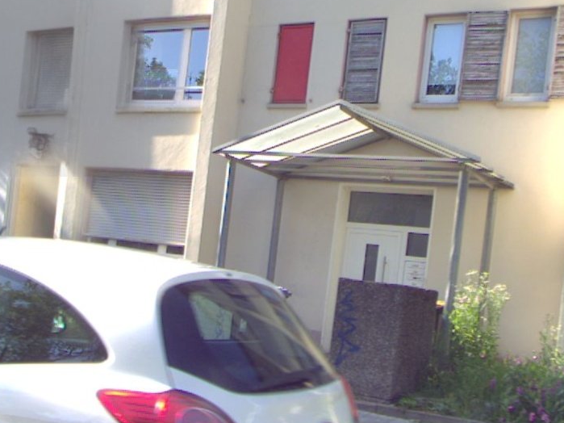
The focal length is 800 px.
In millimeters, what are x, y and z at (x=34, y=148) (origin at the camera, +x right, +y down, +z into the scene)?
(-5572, -1345, 17779)

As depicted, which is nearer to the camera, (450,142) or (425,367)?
(425,367)

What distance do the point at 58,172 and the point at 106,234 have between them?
4344 mm

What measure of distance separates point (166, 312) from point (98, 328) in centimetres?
23

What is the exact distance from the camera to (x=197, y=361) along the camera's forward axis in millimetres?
2511

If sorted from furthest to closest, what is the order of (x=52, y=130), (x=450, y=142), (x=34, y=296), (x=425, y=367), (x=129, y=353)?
(x=52, y=130), (x=450, y=142), (x=425, y=367), (x=34, y=296), (x=129, y=353)

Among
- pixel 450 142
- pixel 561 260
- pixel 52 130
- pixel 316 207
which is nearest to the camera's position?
pixel 561 260

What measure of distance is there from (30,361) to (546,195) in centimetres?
1066

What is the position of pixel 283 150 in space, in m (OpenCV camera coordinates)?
(0.01, -0.96, 13.41)

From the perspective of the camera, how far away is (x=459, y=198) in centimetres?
1304

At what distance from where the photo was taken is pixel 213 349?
2.83m

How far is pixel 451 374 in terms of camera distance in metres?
9.71

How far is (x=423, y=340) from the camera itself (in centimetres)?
966

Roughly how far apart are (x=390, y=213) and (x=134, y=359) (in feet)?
38.1

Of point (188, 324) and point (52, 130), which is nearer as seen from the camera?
point (188, 324)

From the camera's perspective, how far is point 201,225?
14301 millimetres

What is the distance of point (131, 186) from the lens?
1550cm

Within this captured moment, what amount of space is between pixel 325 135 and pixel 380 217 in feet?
5.93

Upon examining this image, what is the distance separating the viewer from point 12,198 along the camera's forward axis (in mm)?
17962

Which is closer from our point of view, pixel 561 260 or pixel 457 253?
pixel 457 253

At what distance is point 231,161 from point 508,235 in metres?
4.45

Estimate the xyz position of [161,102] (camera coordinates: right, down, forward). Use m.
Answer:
(-2.32, -2.00, 15.42)

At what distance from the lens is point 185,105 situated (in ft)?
49.8
